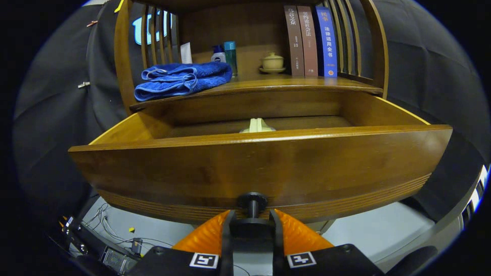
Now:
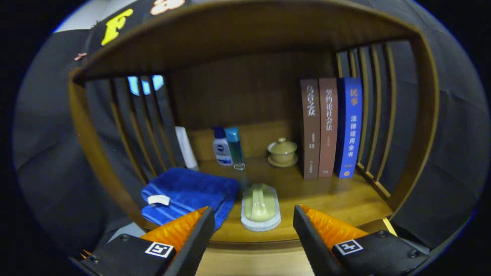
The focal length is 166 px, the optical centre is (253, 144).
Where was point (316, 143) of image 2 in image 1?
[299, 44]
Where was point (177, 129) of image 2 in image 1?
[182, 47]
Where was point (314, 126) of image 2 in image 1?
[296, 32]
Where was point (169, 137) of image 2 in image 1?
[174, 53]
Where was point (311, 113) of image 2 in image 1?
[292, 23]
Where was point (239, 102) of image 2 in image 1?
[237, 31]
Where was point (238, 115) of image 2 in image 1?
[236, 40]
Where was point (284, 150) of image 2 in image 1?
[273, 57]
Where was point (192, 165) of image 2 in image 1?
hidden
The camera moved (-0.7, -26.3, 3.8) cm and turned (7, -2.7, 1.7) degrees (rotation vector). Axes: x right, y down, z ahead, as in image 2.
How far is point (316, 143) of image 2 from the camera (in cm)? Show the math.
Match in image 1: (299, 44)
Lens distortion: too large to triangulate
Depth ≈ 34.6 cm
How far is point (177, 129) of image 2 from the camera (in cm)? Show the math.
Match in image 1: (182, 47)
Lens distortion: too large to triangulate
Depth ≈ 44.6 cm
